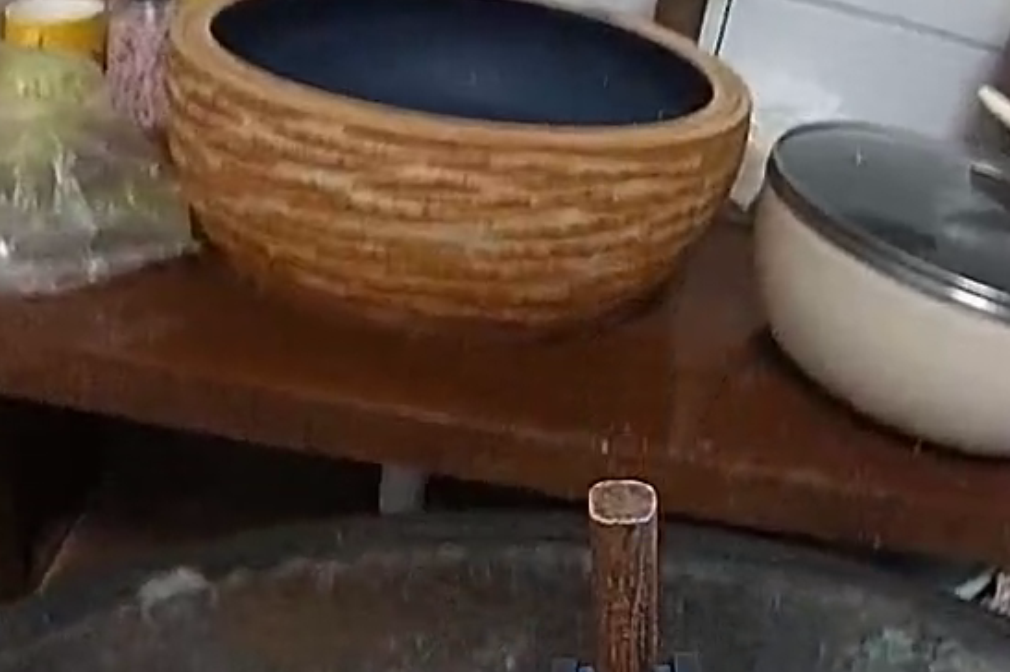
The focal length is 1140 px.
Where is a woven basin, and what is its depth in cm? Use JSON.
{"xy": [381, 150], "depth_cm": 55.7}
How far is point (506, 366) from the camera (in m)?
0.656
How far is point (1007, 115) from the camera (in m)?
0.663
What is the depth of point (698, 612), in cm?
51.9
